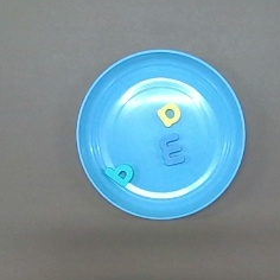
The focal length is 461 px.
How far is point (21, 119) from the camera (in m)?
0.56
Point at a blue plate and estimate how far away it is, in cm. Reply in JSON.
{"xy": [127, 97], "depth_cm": 54.9}
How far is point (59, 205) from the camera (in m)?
0.58
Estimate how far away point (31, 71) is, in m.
0.56
